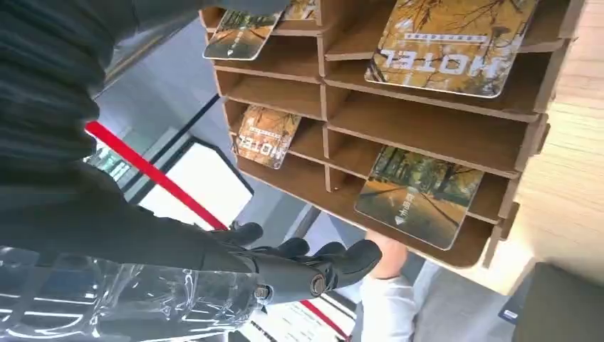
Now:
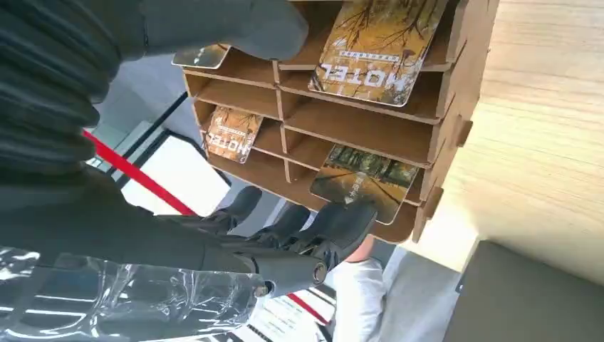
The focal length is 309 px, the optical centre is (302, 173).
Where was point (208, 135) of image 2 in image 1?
[238, 137]
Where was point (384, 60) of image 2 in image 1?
[466, 42]
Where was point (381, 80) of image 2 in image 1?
[463, 66]
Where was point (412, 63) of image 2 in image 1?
[507, 42]
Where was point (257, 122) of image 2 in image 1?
[294, 124]
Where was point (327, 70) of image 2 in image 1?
[388, 56]
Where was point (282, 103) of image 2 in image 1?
[326, 100]
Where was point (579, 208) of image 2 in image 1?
out of view
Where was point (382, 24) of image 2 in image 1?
[460, 0]
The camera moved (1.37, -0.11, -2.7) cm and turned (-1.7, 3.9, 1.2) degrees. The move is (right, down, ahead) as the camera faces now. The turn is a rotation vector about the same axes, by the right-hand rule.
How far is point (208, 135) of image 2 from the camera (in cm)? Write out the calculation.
Same point in image 1: (238, 137)
Lens distortion: small
Corrected for the turn = (238, 137) rotated by (1.7, -3.9, -1.2) degrees = (215, 129)
Disparity in x = 215 - 208 = 7 px, too small to triangulate
Depth by eye ≈ 25.4 cm
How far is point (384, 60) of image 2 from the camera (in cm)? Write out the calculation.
Same point in image 1: (466, 42)
Lens distortion: small
Corrected for the turn = (466, 42) rotated by (1.7, -3.9, -1.2) degrees = (439, 32)
Disparity in x = 439 - 384 = 55 px
Pixels from centre = 439 - 302 = 137 px
Depth = (focal length * move right - pixels from centre * move ahead) / disparity = (309 * 1.37 - 137 * (-2.7)) / 55 = (423.33 - (-369.9)) / 55 = 793.23 / 55 = 14.4 cm
